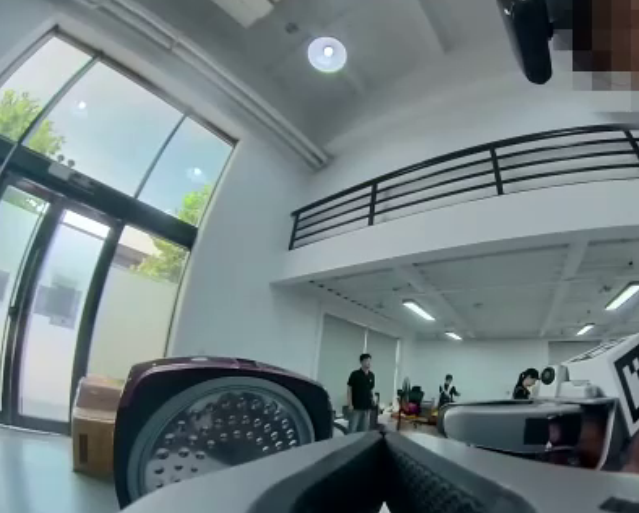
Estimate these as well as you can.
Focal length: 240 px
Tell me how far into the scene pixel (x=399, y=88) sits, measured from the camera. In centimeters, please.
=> 386.5cm
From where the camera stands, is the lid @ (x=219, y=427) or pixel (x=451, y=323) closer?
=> The lid @ (x=219, y=427)
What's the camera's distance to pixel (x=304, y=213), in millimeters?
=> 4312mm
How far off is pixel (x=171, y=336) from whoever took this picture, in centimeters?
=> 281.3cm
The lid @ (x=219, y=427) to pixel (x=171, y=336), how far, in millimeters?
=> 3209mm
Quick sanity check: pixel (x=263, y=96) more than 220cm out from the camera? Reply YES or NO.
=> YES
